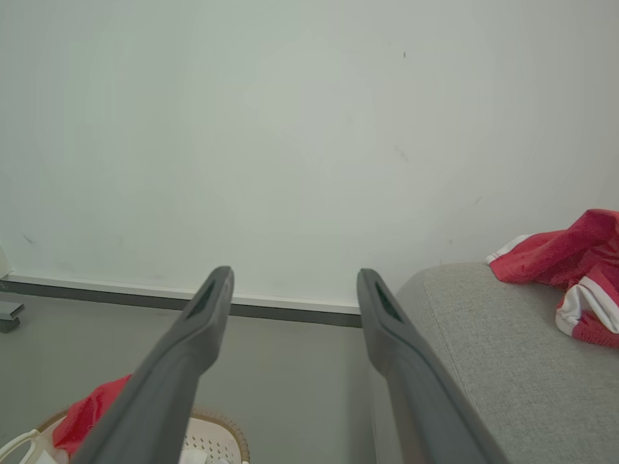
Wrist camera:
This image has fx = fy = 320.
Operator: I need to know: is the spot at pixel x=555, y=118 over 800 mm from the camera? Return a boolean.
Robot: false
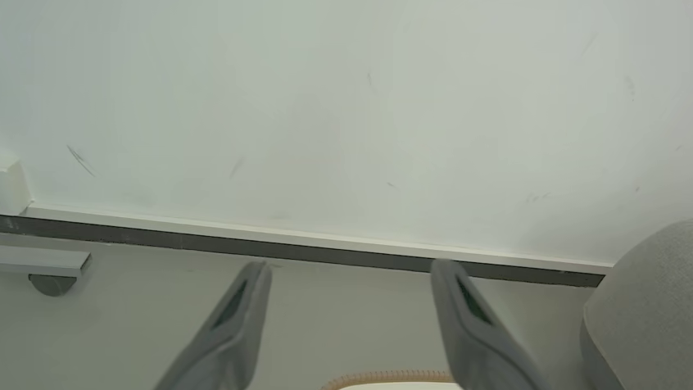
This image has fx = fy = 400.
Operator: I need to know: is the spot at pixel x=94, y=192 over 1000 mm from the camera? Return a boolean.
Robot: false
